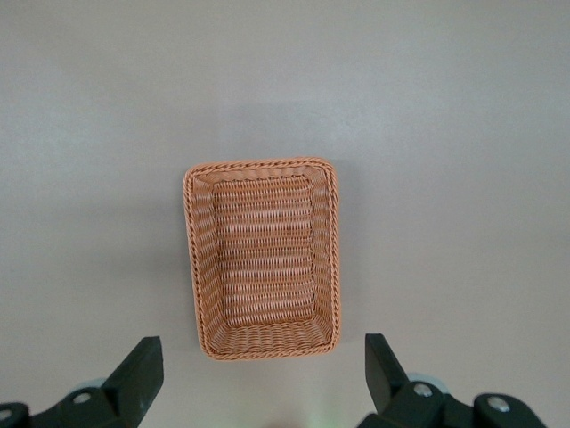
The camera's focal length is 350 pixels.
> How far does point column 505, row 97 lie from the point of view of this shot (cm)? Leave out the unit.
58.4
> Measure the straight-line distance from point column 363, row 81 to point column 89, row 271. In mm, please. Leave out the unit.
595
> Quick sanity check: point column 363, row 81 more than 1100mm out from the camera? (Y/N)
N
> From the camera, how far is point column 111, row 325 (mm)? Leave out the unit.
649
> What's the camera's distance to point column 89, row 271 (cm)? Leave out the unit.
63.0
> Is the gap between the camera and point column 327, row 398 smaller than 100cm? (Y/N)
Y
